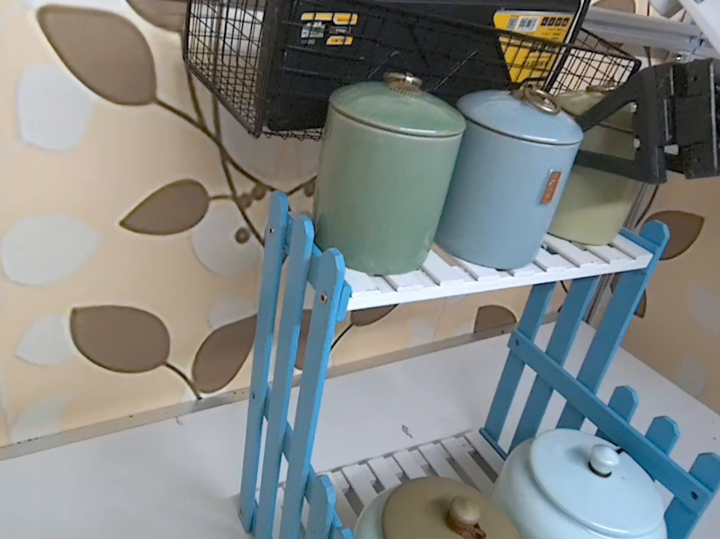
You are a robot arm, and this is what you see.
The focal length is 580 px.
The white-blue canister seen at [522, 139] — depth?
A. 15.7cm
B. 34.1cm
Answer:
B.
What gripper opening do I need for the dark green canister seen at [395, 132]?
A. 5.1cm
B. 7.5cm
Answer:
B.
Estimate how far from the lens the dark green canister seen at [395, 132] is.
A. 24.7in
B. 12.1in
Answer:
B.
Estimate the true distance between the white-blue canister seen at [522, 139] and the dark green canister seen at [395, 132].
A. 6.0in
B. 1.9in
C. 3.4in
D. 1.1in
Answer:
C.
